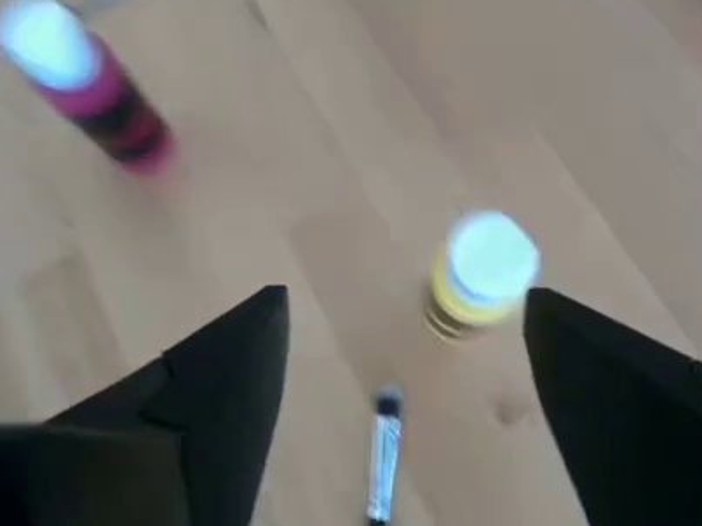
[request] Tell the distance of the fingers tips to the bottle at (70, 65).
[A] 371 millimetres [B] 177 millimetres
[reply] B
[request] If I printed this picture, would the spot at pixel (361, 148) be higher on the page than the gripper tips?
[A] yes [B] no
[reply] A
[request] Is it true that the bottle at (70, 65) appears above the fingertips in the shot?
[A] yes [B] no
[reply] A
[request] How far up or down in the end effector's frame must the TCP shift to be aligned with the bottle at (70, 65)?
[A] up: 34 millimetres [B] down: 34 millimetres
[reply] A
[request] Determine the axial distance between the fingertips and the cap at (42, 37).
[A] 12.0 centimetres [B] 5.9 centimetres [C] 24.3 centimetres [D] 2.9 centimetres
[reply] A
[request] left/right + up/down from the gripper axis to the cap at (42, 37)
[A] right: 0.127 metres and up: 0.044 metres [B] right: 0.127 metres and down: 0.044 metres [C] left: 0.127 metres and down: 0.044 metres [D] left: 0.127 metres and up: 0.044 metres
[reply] D
